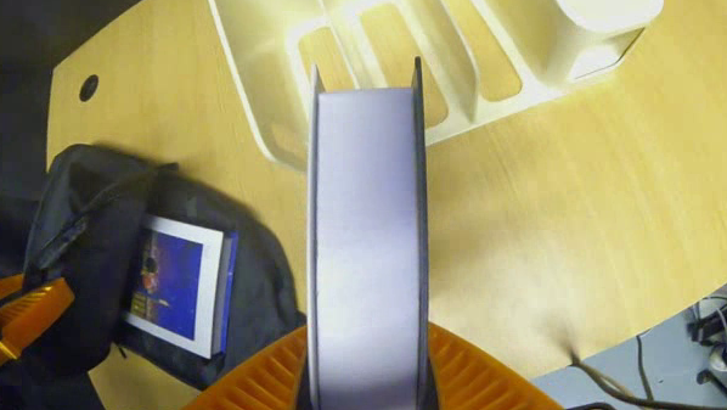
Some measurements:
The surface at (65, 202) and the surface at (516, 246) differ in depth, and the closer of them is the surface at (516, 246).
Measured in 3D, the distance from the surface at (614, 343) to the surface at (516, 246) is 6.2 inches.
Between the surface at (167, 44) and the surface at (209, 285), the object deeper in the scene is the surface at (167, 44).
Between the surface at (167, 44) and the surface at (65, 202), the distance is 12.3 inches.
